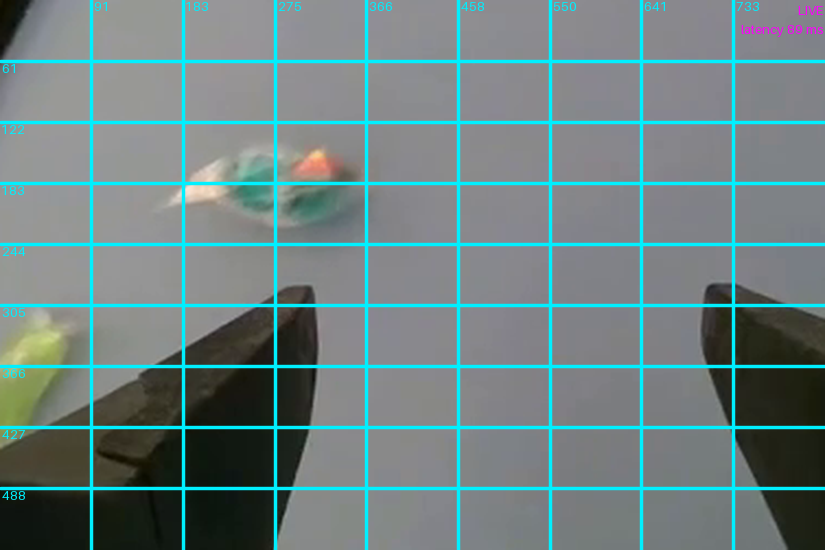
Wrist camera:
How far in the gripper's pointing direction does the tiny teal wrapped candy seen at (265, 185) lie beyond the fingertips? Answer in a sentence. Moving straight along its axis, the tool tip reaches the level of the tiny teal wrapped candy seen at (265, 185) after 0.123 m.
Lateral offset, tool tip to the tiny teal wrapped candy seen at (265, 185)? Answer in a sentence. With respect to the gripper tips, the lateral displacement of the tiny teal wrapped candy seen at (265, 185) is 0.068 m left.
